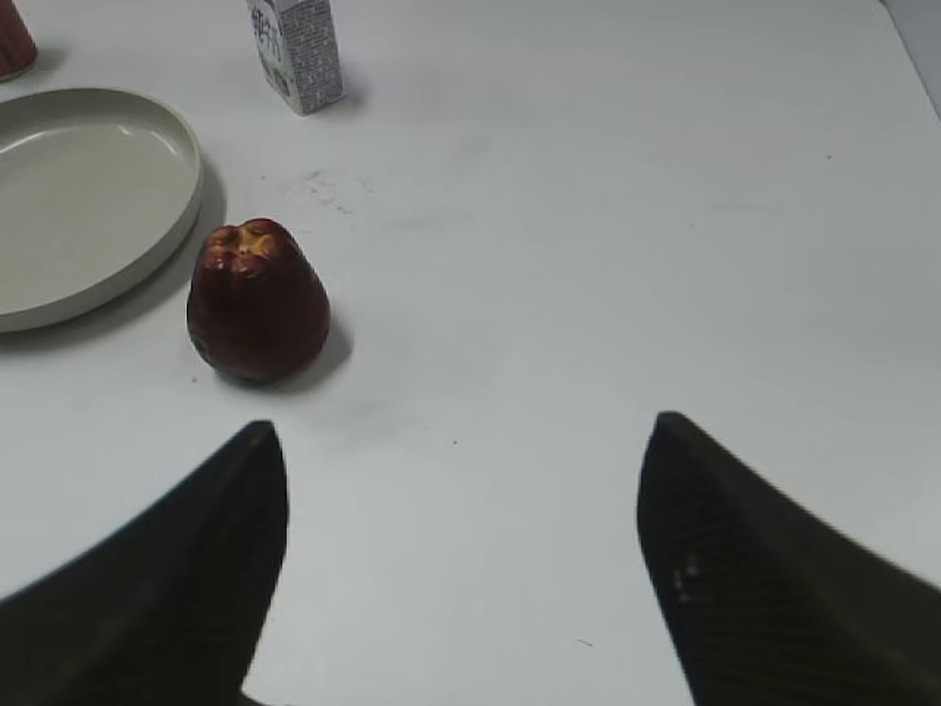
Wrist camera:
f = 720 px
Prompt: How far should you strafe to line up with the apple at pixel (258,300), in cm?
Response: left: 9.6

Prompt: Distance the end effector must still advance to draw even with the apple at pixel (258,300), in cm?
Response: 22.2

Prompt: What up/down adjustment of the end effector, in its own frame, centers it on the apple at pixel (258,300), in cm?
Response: down: 5.8

